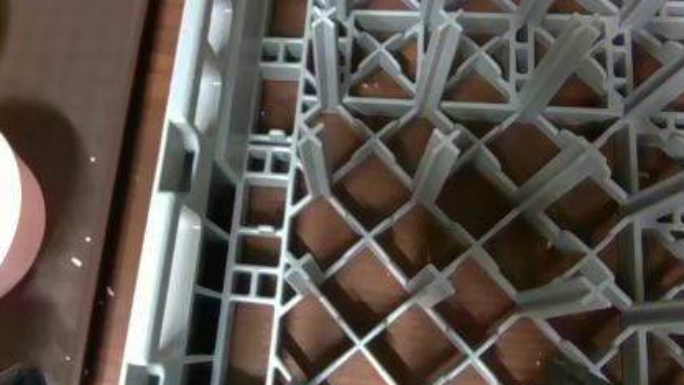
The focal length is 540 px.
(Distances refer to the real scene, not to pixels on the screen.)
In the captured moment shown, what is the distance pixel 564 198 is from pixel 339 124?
128 mm

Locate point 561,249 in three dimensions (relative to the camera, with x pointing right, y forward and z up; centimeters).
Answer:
(11.2, 28.8, -3.0)

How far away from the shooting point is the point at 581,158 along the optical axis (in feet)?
0.746

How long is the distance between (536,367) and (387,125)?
0.480 ft

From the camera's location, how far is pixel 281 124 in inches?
12.36

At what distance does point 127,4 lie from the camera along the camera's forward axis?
0.343m

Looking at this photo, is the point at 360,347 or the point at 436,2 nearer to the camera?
the point at 360,347

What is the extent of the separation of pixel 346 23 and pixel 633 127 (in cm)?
16.6

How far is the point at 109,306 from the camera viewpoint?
290mm

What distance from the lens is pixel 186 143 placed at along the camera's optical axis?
0.738 ft

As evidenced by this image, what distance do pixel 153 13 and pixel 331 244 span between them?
0.193 meters

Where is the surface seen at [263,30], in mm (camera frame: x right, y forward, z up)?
(-47, 318, 96)

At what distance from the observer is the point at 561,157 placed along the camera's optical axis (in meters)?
0.239

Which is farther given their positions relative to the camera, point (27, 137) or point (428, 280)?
point (27, 137)

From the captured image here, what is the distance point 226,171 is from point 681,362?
0.239m

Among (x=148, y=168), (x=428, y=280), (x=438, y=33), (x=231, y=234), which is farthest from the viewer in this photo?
(x=148, y=168)

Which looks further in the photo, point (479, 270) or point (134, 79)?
point (134, 79)

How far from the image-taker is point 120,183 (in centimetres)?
31.0

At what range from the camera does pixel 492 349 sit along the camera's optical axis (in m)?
0.278

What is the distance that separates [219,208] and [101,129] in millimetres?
107

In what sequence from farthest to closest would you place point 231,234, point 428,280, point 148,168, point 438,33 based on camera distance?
point 148,168
point 231,234
point 428,280
point 438,33

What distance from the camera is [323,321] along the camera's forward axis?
28.4 centimetres

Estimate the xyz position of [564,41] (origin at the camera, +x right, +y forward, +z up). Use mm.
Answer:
(94, 241, 64)
